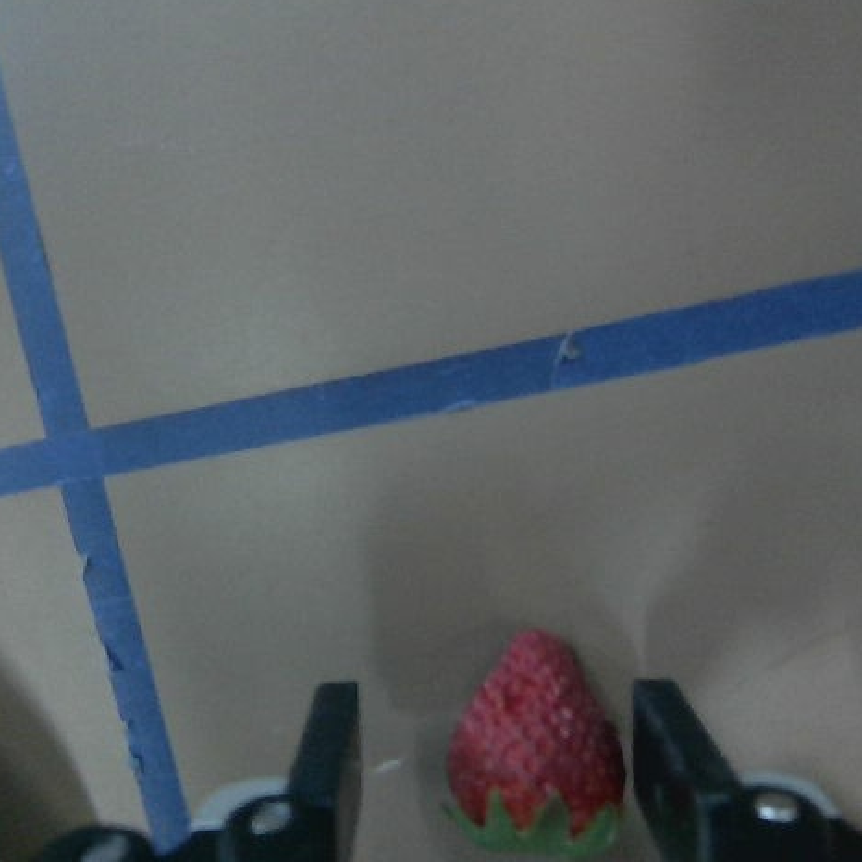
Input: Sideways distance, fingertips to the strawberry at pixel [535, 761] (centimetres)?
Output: Right by 0.5 centimeters.
